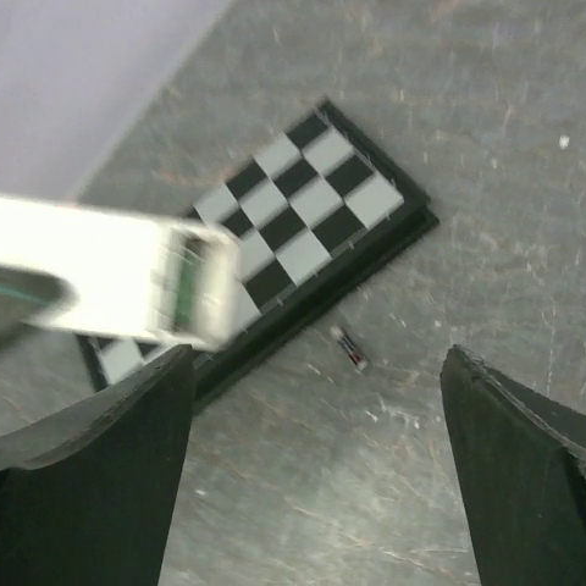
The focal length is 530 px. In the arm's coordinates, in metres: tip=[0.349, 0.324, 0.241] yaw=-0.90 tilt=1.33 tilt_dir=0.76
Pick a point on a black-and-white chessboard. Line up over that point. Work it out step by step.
Black-and-white chessboard: at (320, 206)
Where the gripper would land: (443, 459)
Offset right in the picture ≈ -0.076 m
Offset up in the picture ≈ 0.198 m
Picture right, in the arm's axes = (cos(yaw), sin(yaw)) = (cos(-0.90), sin(-0.90)) = (0.622, -0.783)
Picture up, in the arm's axes = (-sin(yaw), cos(yaw)) = (0.783, 0.622)
Move = offset right × picture right + offset up × picture up = -0.076 × (0.622, -0.783) + 0.198 × (0.783, 0.622) = (0.108, 0.183) m
Target = tip + move = (0.349, 0.324) + (0.108, 0.183) = (0.457, 0.507) m
Distance to move = √(0.108² + 0.183²) = 0.212 m
Already lined up (within 0.02 m)? 0.212 ≥ 0.02, so no
